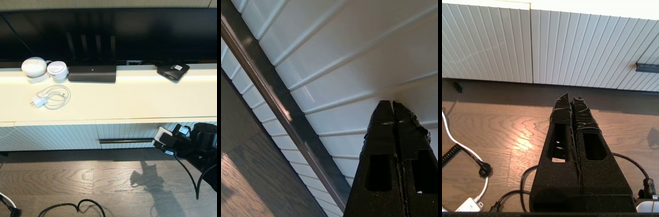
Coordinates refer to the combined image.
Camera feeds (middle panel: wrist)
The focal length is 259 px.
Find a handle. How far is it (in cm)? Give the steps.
Location: (271, 88)
Edges: (262, 95), (283, 81)
Size in pixels = sqrt((283 - 262)^2 + (95 - 81)^2) = 25 px
Physical size ≈ 1.9 cm
Depth = focal length * physical size / size in pixels = 259 * 1.9 / 25 = 19.7 cm
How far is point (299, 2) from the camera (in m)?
0.13
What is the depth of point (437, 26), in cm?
8.8
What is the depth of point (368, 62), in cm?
12.1
